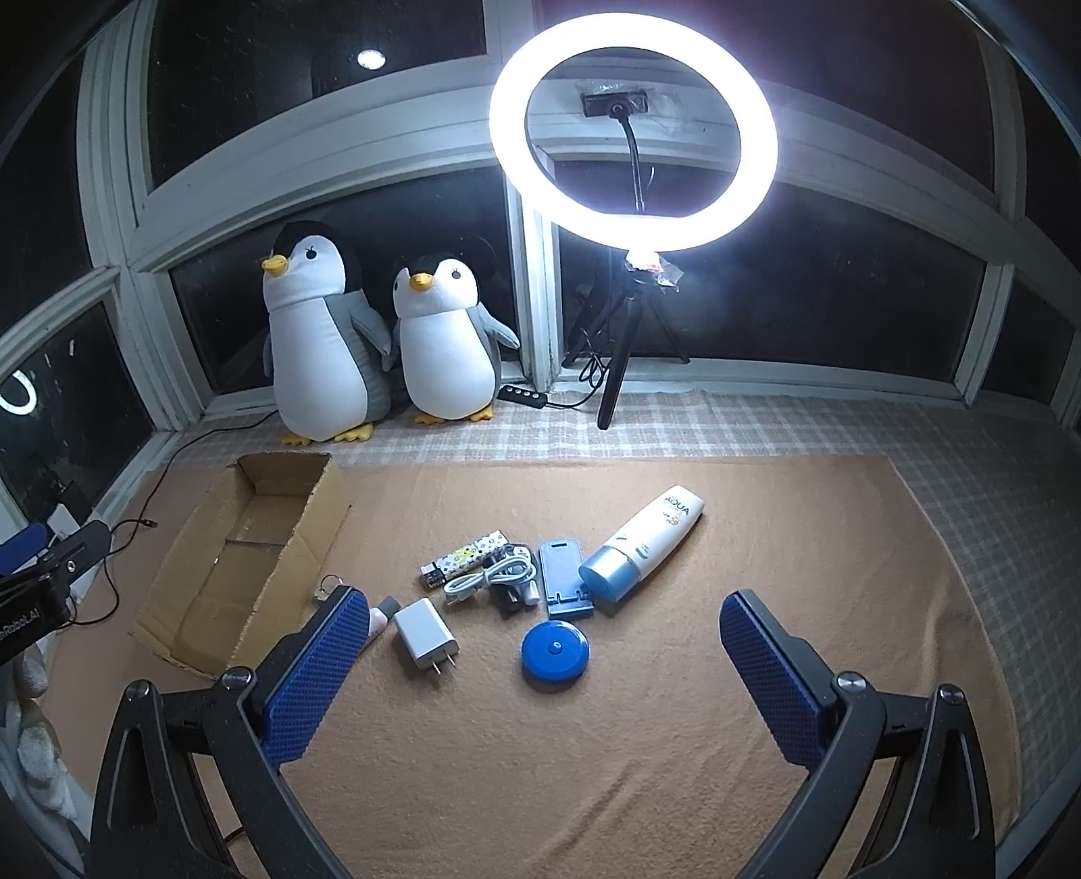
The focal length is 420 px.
**What width must the gripper clear to close on the big sunscreen bottle located at (x=628, y=556)?**
4.3 centimeters.

**The big sunscreen bottle located at (x=628, y=556) is how far from the camera?**
32.1 centimeters.

**Quick check: how far is the white charger located at (x=430, y=642) from the big sunscreen bottle located at (x=628, y=556)?**
16.6 centimeters.

